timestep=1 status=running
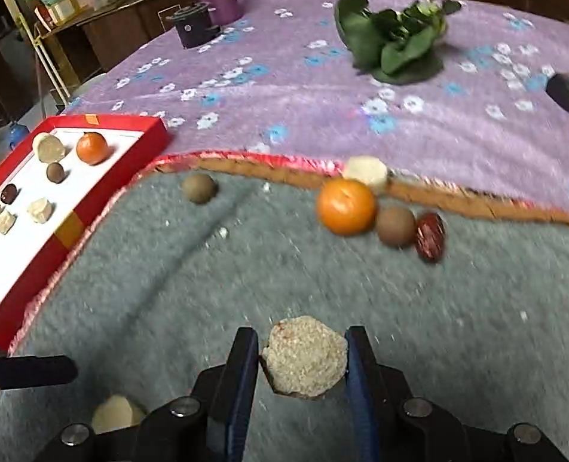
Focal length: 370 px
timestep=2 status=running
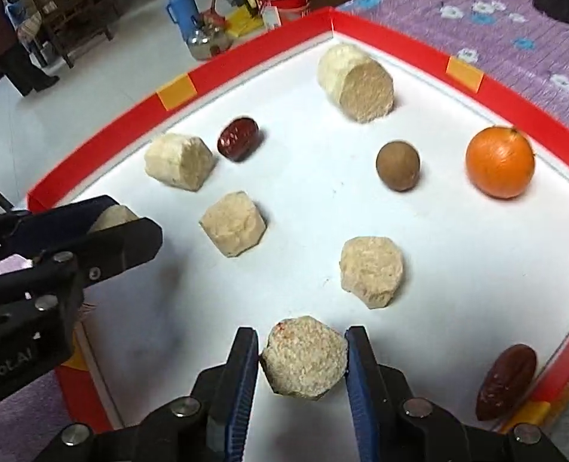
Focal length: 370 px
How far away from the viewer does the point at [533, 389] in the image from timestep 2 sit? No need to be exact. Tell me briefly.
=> Depth: 104 mm.
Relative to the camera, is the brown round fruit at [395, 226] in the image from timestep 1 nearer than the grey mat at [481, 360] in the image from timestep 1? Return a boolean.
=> False
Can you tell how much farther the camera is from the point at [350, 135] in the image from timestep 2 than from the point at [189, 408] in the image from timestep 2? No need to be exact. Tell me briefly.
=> It's 121 mm deeper.
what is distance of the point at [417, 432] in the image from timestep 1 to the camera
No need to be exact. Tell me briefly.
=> I'd estimate 67 mm.
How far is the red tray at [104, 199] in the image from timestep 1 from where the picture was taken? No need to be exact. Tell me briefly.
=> About 287 mm from the camera.
